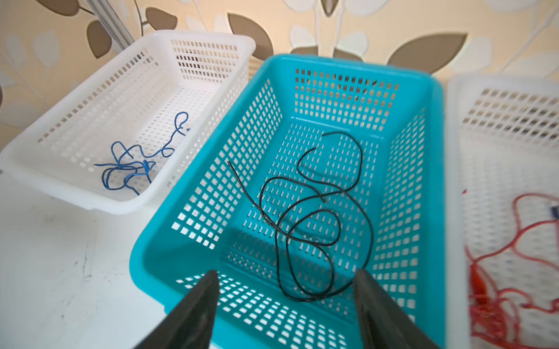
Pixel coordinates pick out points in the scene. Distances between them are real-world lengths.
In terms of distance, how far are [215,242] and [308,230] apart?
131mm

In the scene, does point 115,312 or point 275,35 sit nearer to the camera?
point 115,312

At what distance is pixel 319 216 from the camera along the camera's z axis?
0.947 ft

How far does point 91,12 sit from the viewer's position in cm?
50.4

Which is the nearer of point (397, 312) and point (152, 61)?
point (397, 312)

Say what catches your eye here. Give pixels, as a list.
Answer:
- black cables [315,197]

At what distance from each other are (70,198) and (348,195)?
35.2 centimetres

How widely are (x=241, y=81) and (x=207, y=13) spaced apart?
19.4cm

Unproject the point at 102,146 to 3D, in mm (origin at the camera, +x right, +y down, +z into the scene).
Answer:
(-363, -45, 390)

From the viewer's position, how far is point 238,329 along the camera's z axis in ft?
0.49

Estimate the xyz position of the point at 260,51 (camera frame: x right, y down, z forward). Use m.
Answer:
(-0.054, -0.254, 0.446)

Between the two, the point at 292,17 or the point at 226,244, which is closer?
the point at 226,244

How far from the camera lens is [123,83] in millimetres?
402

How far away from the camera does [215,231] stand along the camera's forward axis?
0.872 ft

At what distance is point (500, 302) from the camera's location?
217 mm

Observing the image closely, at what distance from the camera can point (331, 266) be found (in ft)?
0.82

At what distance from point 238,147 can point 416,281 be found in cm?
24.5

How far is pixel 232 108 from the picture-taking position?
274 millimetres
